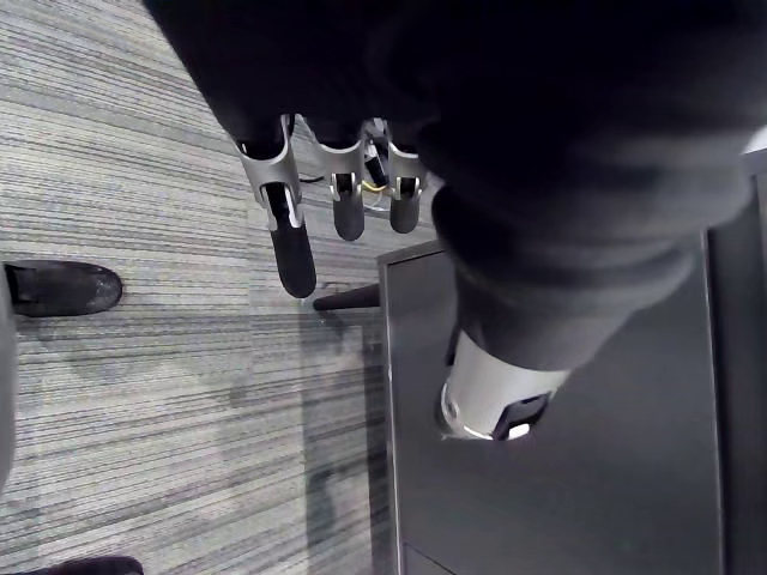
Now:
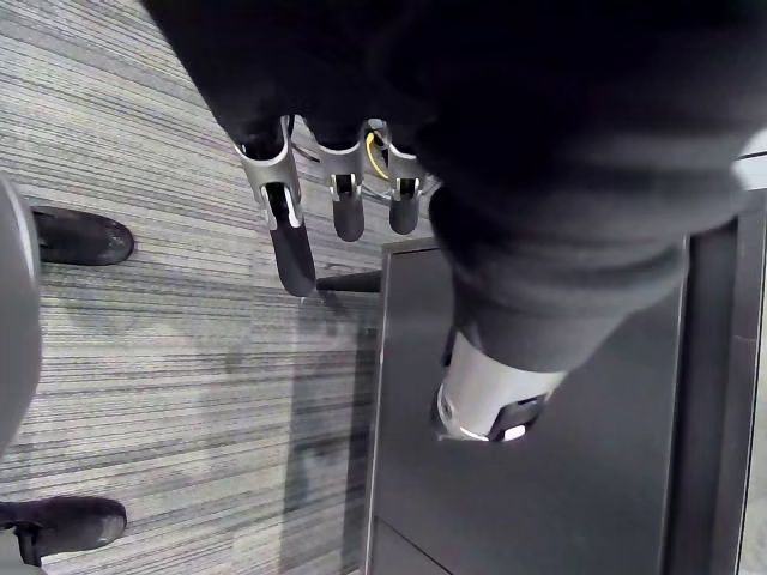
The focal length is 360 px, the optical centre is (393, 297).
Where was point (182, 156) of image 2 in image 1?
[164, 192]
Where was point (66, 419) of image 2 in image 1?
[70, 478]
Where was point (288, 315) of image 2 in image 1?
[289, 340]
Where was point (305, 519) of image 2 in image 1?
[330, 551]
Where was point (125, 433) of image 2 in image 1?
[133, 484]
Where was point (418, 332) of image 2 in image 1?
[425, 342]
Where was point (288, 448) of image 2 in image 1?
[304, 479]
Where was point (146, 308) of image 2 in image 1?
[142, 352]
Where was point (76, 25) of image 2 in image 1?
[41, 74]
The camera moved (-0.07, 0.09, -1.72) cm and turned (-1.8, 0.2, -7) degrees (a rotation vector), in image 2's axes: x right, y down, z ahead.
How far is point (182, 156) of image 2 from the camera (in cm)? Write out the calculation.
Same point in image 1: (164, 192)
Lens distortion: small
Without the rotation = (164, 192) rotated by (1.8, -0.2, 7) degrees = (175, 152)
Disparity in x = 175 - 182 = -7 px, too small to triangulate
Depth: about 53.0 cm
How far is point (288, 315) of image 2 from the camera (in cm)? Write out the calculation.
Same point in image 1: (289, 340)
Lens distortion: small
Without the rotation = (289, 340) rotated by (1.8, -0.2, 7) degrees = (284, 316)
Disparity in x = 284 - 288 = -4 px, too small to triangulate
Depth: about 64.3 cm
